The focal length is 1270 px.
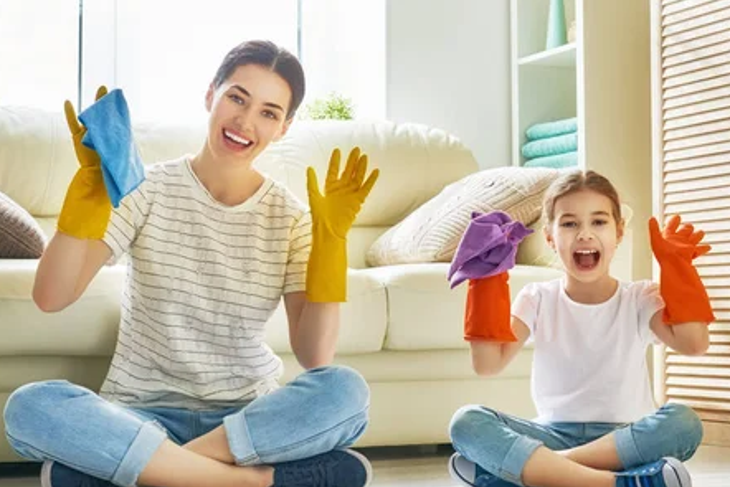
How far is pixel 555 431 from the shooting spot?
2.19 metres

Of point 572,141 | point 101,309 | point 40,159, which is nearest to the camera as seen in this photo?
point 101,309

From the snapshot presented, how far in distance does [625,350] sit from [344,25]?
2.35m

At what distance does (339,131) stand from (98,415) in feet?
5.53

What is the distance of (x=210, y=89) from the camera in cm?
220

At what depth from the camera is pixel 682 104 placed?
3.36 metres

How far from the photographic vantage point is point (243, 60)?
215cm

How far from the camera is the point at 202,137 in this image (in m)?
3.30

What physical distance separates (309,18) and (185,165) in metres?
2.15

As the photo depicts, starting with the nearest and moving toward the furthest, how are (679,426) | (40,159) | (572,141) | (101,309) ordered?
(679,426) < (101,309) < (40,159) < (572,141)

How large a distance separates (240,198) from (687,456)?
0.87 m

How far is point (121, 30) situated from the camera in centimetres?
398

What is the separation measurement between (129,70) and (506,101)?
4.19 feet

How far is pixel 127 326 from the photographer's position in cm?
214

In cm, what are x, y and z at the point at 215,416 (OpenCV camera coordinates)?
(-25, 28, 208)

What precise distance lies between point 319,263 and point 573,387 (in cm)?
50

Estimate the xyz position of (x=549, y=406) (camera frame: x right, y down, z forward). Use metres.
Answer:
(0.32, 0.29, 2.21)

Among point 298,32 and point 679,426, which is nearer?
point 679,426

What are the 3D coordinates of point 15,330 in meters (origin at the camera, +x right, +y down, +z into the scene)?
(-0.66, 0.16, 2.39)

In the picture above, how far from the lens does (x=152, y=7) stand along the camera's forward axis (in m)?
4.03

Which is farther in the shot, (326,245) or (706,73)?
(706,73)

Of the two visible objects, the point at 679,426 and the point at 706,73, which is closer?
the point at 679,426

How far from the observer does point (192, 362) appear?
2079mm
